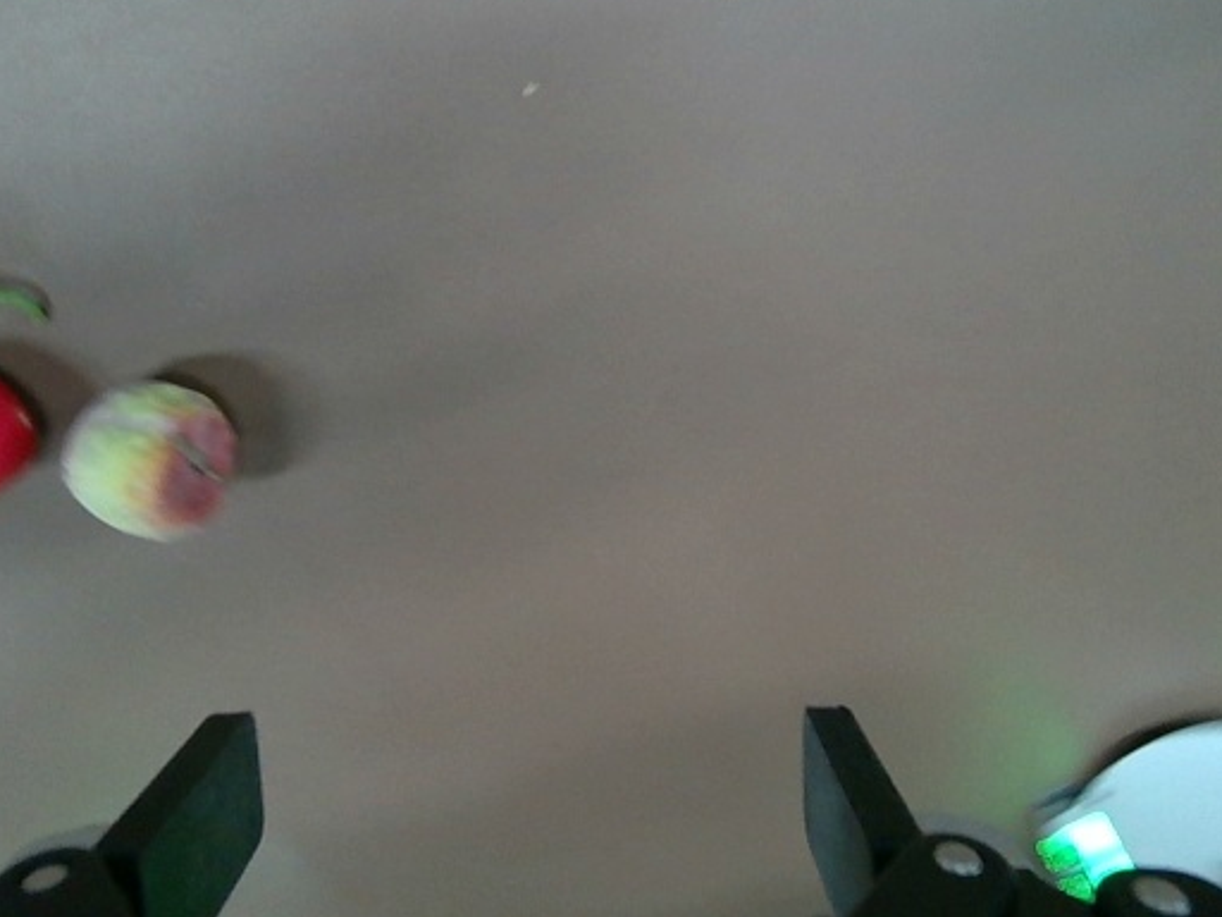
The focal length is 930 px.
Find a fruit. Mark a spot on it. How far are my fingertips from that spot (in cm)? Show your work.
Where the fingertips would meet: at (531, 724), depth ~ 16.4 cm
Fruit: at (149, 454), depth ~ 43.8 cm
Forward = object depth - fingertip depth = 43.8 - 16.4 = 27.4 cm
Right of the fingertips ~ -20.0 cm
Down from the fingertips ~ -2.8 cm
Distance = sqrt(forward**2 + right**2 + down**2) = sqrt(27.4**2 + (-20.0)**2 + (-2.8)**2) = 34.0 cm
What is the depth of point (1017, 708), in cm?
59.2
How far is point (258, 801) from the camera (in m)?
0.15
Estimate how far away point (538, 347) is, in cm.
47.2
